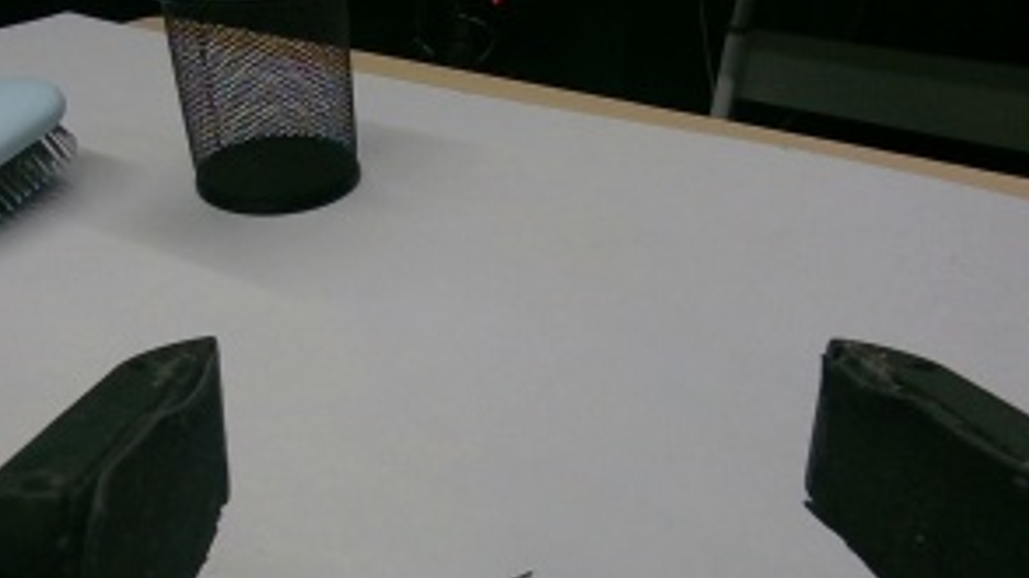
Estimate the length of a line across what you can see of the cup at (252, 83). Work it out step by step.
Actual size ≈ 7.8 cm
Edges: (178, 88), (353, 78)
Apparent size = sqrt((353 - 178)^2 + (88 - 78)^2) = 175 px
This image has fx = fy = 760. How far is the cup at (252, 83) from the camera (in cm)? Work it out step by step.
Depth = focal length * actual size / apparent size = 760 * 7.8 / 175 = 33.9 cm
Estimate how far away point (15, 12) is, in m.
1.300
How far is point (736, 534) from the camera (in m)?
0.210
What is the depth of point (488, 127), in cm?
45.0
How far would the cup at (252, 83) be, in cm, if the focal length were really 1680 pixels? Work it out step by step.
Depth = focal length * actual size / apparent size = 1680 * 7.8 / 175 = 74.9 cm
